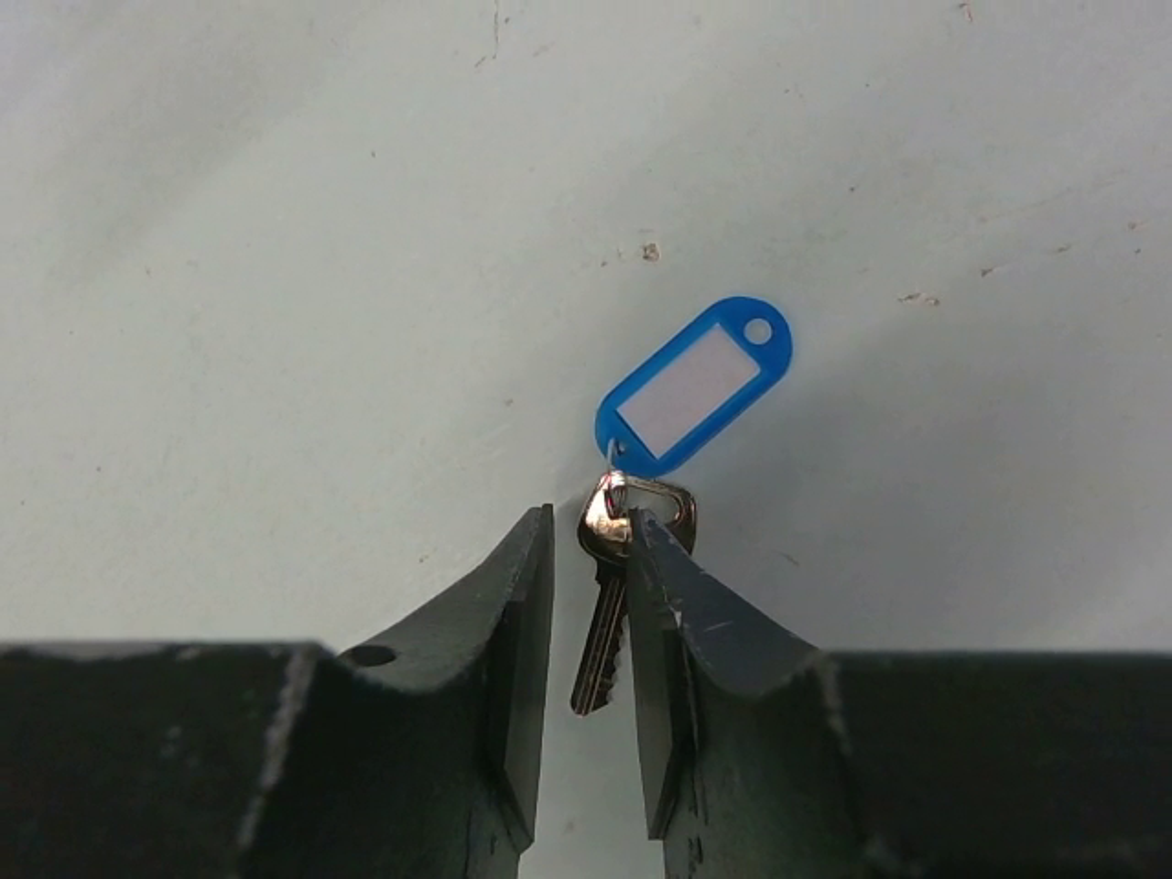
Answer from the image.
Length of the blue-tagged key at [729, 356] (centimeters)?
4.9 cm
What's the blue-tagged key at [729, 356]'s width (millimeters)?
22 mm
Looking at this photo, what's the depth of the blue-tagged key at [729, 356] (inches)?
6.2 in
